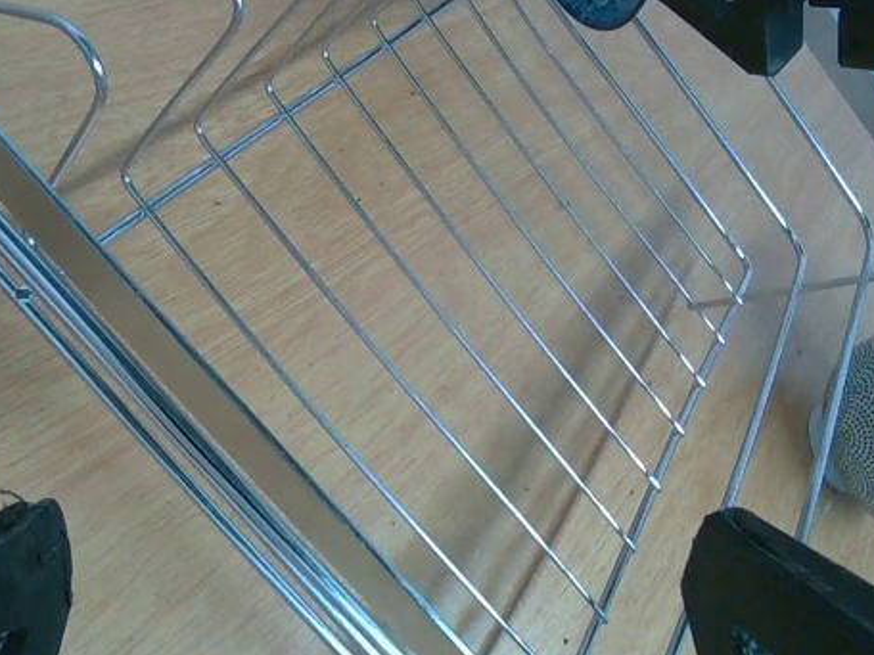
Do I correct left or right to get aligned with the dark-dotted bowl located at [873, 428]? right
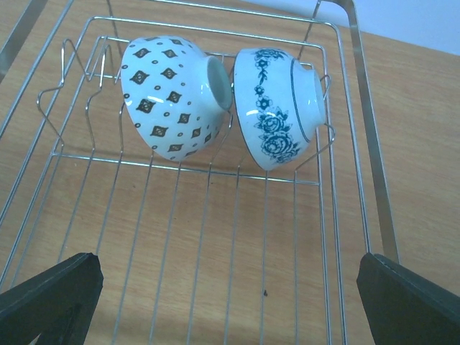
Do I correct left or right to get aligned with the dotted bowl located at [172, 93]? left
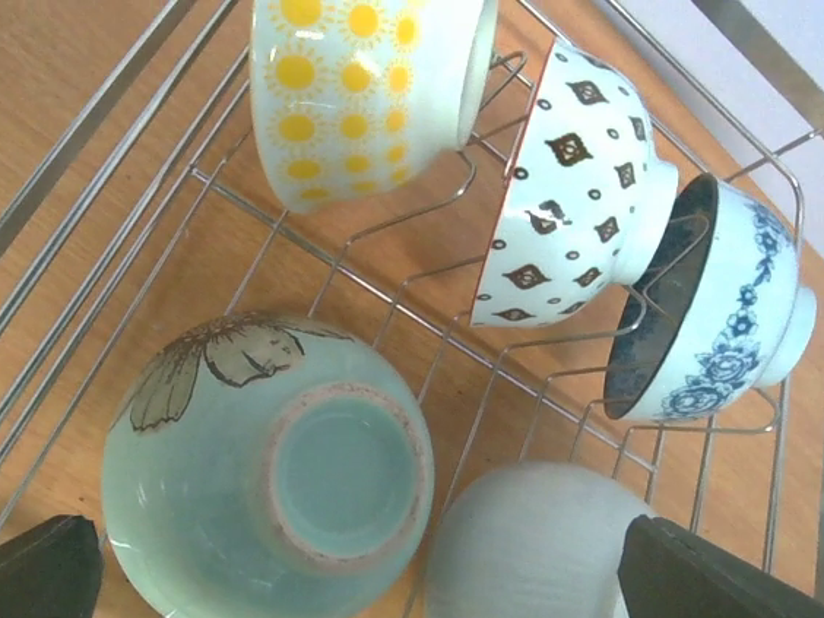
Do I correct left or right to get aligned with the blue-and-white bowl located at [712, 307]? right
